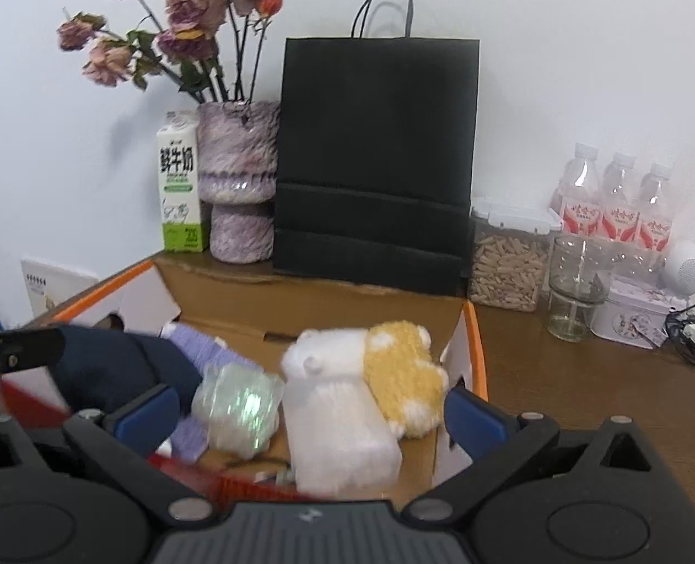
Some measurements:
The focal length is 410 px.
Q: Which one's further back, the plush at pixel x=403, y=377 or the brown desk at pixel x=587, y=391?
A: The brown desk
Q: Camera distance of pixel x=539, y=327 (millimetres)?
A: 465 mm
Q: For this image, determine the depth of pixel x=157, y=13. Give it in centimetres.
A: 60 cm
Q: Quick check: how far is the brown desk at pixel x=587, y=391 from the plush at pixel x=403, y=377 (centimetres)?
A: 22 cm
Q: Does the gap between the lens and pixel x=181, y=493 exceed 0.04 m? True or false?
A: True
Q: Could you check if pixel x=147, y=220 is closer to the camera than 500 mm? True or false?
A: False
